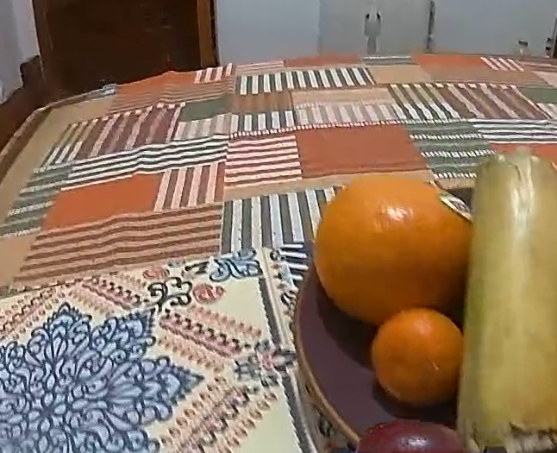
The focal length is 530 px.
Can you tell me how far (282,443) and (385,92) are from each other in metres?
0.937

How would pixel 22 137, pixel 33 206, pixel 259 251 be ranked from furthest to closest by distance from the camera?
1. pixel 22 137
2. pixel 33 206
3. pixel 259 251

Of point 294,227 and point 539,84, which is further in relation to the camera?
point 539,84

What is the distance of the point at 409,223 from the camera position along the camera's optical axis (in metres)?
0.186

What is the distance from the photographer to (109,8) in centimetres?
244.0

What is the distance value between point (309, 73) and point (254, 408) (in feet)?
3.449

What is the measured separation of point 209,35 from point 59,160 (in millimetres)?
1245

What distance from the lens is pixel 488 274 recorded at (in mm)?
159

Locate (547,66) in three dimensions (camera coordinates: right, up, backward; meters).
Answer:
(0.667, 0.449, -1.225)

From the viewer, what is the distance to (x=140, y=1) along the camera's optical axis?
2437 millimetres

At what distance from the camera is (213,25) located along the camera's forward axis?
6.530 feet

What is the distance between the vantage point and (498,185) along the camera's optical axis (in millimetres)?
176

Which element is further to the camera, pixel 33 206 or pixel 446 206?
pixel 33 206

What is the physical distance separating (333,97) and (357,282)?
0.883 meters

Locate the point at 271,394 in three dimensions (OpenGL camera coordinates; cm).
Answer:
(-0.4, -6.7, -20.7)

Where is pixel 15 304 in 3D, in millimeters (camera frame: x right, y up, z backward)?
(-161, -37, -289)

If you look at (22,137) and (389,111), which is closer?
(389,111)

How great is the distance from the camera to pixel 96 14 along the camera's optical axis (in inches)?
96.48

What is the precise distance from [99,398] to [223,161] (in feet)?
2.054

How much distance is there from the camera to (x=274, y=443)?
18.7 cm

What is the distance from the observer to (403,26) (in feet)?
5.442

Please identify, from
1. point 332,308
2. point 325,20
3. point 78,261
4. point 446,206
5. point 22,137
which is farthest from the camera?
point 325,20

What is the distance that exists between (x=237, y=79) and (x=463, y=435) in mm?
1109
